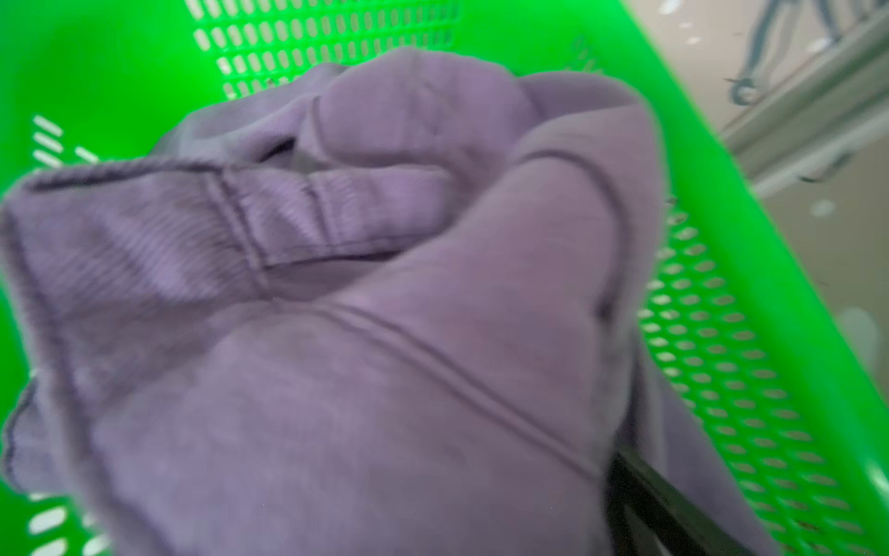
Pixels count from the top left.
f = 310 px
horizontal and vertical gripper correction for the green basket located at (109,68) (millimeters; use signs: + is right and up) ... (-139, 102)
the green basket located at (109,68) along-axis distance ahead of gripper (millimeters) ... 87
